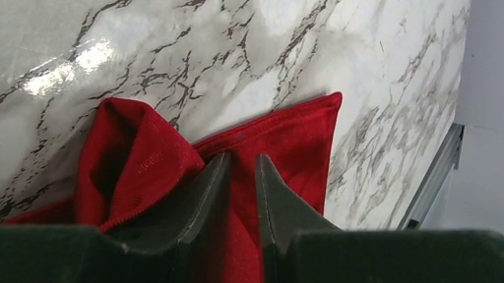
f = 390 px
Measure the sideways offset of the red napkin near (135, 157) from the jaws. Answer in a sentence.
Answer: Measured sideways from the fingers, the position of the red napkin near (135, 157) is 1.1 inches to the left.
